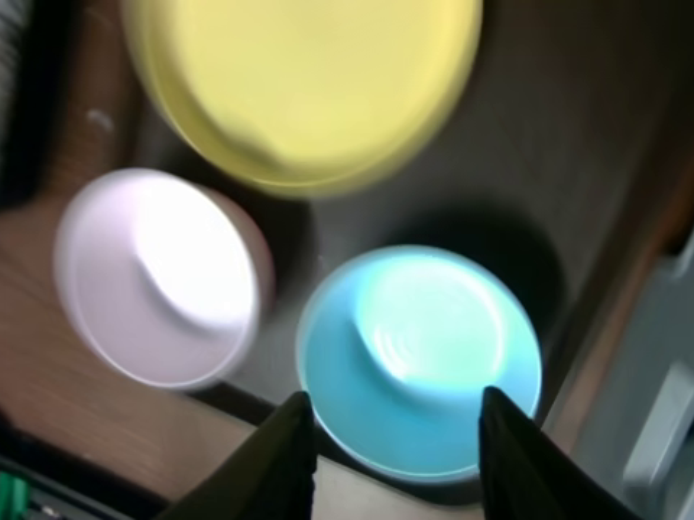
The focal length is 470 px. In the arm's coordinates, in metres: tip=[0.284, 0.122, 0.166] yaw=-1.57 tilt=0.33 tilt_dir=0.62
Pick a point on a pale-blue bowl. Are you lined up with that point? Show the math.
Pale-blue bowl: pixel (409, 434)
Where the gripper would land: (446, 277)
Offset right in the image ≈ -0.017 m
Offset up in the image ≈ -0.088 m
Image right, in the arm's axes = (cos(yaw), sin(yaw)) = (cos(-1.57), sin(-1.57)) = (0.001, -1.000)
Image up, in the arm's axes = (-sin(yaw), cos(yaw)) = (1.000, 0.001)
Move = offset right × image right + offset up × image up = -0.017 × (0.001, -1.000) + (-0.088) × (1.000, 0.001) = (-0.088, 0.017) m
Goal = tip + move = (0.284, 0.122) + (-0.088, 0.017) = (0.196, 0.139) m
Length of the move = √((-0.088)² + 0.017²) = 0.090 m
Lined up (within 0.02 m)? 0.090 ≥ 0.02, so no
